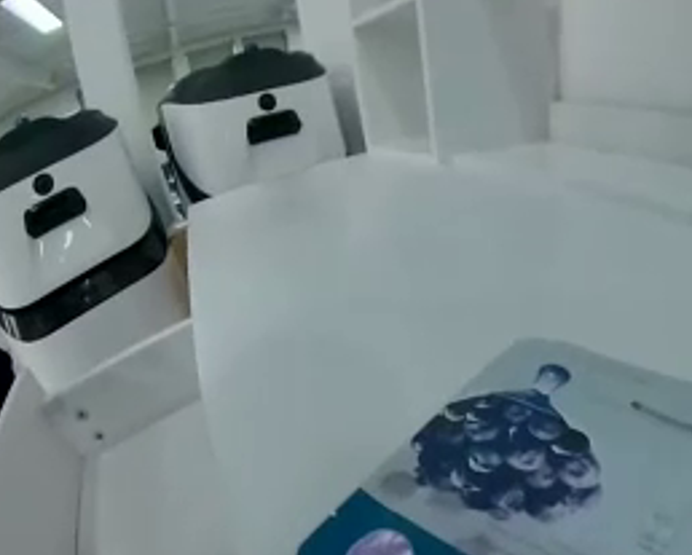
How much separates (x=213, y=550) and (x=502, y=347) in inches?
10.54

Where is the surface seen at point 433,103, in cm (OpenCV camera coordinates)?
(11.0, -25.5, 59.1)

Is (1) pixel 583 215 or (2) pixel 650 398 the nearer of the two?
(2) pixel 650 398

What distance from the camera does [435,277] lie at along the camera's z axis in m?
0.276

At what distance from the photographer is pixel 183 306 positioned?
134.6 centimetres

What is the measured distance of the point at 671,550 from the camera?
72mm

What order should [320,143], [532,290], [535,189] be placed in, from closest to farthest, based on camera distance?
[532,290] → [535,189] → [320,143]

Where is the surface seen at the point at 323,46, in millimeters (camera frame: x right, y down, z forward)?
(-141, -916, 1684)

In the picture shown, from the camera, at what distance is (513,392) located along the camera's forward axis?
6.11 inches

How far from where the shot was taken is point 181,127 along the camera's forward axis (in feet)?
4.430

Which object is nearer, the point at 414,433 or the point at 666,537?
the point at 666,537

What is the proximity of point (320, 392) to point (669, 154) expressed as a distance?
542mm

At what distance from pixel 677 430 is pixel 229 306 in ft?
0.998

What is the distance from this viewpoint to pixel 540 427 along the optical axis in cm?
13.2

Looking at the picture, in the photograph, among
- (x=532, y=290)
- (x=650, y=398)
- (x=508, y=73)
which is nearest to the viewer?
(x=650, y=398)

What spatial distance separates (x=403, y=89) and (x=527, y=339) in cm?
75.0

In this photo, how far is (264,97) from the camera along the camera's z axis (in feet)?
4.263

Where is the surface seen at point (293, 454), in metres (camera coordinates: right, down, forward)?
(-0.025, 0.071, 0.167)

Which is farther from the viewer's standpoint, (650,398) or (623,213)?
(623,213)

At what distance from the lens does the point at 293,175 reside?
80.9cm

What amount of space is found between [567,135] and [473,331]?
565 millimetres

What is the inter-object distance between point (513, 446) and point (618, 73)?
0.622 m

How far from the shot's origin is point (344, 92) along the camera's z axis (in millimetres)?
1567
